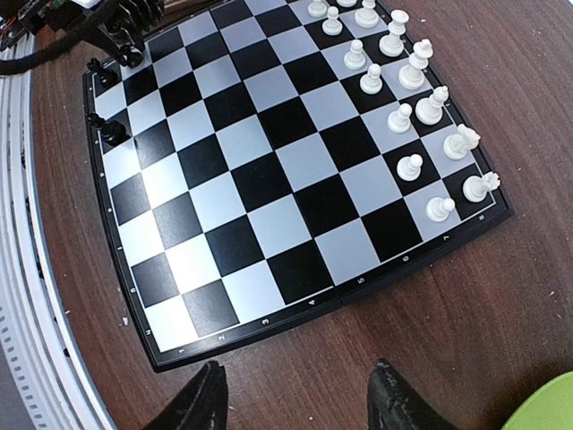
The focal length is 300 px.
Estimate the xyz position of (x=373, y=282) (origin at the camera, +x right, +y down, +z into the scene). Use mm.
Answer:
(51, 43, 180)

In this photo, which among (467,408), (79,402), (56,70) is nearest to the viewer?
(467,408)

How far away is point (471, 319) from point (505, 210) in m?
0.082

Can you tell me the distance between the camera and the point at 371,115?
197 millimetres

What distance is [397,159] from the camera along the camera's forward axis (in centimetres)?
19.1

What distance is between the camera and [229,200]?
196 millimetres

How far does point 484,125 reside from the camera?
0.206 m

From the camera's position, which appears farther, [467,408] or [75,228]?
[75,228]

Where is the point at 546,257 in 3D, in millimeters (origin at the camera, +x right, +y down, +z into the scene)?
(208, 36, 184)

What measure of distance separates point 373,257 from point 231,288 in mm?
91

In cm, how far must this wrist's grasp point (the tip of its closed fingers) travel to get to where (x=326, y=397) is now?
12.1

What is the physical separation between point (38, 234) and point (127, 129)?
146mm

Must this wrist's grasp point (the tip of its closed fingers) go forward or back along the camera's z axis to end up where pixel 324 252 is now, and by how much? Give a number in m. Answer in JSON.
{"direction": "forward", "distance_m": 0.094}

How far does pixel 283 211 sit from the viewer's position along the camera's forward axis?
0.628 feet

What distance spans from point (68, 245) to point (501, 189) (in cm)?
35.3

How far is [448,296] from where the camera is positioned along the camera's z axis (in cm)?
18.9

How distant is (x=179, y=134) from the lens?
20.7 cm

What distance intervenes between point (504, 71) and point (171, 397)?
399 millimetres

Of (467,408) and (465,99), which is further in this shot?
(465,99)

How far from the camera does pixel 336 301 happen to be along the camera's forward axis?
18.1cm

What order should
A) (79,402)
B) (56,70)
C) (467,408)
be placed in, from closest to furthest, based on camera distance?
(467,408), (79,402), (56,70)

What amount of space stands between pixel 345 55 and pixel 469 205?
0.139m

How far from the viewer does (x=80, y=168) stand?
9.10 inches

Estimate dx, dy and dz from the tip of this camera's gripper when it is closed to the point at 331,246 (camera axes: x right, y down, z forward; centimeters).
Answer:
(2.3, -3.4, 9.4)

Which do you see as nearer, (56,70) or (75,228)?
(75,228)

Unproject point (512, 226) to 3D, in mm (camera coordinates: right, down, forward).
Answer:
(171, 10, 192)

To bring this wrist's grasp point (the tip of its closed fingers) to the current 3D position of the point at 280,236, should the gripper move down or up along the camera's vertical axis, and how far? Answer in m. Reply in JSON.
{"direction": "up", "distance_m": 0.040}
